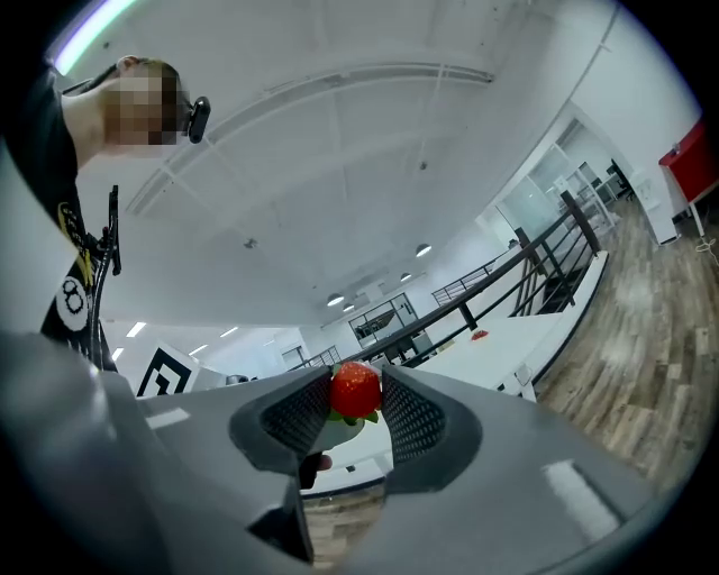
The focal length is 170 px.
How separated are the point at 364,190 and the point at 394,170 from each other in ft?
2.541

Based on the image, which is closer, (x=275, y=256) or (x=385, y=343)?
(x=385, y=343)

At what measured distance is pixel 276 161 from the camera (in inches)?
79.62

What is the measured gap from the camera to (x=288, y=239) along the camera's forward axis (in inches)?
131.27

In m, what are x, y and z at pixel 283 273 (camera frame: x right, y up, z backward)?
(-1.909, 0.242, -4.037)

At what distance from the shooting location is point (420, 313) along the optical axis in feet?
27.689

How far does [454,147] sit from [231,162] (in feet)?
15.179

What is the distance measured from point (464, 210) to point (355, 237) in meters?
3.191

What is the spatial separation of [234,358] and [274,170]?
21.533 ft

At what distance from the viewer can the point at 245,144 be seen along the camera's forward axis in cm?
159.8

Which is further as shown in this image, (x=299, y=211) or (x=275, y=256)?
(x=275, y=256)

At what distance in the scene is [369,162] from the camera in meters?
2.731

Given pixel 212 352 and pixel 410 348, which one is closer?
pixel 212 352

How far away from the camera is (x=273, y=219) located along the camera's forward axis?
2779 mm

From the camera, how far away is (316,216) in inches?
126.63

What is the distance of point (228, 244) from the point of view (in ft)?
8.465

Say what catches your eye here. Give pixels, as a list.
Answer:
- red strawberry [356, 390]

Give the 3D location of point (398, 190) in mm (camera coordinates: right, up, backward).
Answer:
(895, 2167, -3622)
